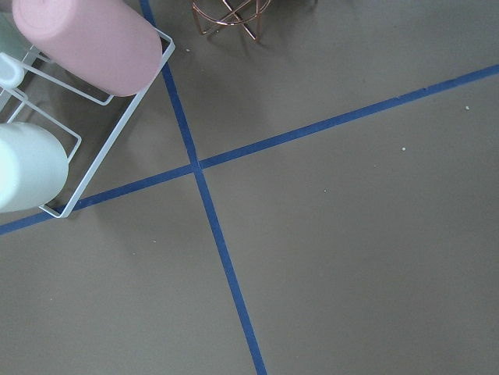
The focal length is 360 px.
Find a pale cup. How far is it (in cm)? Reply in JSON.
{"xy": [26, 169], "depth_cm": 27.1}
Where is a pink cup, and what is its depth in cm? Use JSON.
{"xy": [86, 42], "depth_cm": 25.7}
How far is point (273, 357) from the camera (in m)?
0.383
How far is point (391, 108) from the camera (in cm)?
39.7
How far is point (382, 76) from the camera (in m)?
0.399
